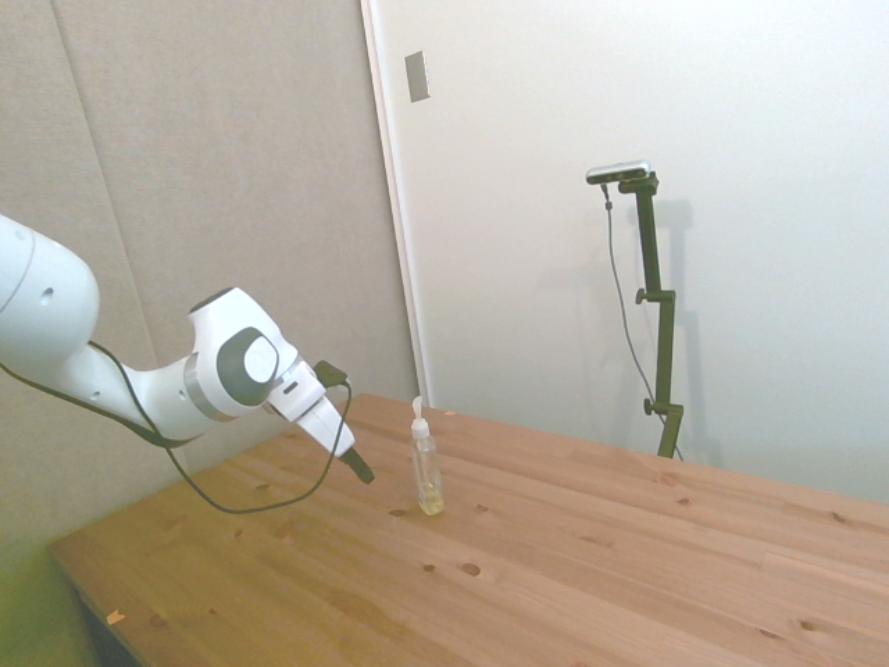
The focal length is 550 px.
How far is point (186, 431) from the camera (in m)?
0.669
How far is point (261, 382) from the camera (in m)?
0.660
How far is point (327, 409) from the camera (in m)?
0.728
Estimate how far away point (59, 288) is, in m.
0.467
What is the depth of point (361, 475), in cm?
82.0
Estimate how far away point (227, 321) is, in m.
0.679
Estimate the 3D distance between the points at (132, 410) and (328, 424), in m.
0.228
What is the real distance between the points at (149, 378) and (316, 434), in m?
0.211
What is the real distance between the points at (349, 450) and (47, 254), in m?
0.447
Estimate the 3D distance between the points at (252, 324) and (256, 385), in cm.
9.5
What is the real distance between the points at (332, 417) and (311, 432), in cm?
3.3
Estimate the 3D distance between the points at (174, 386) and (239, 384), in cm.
8.0
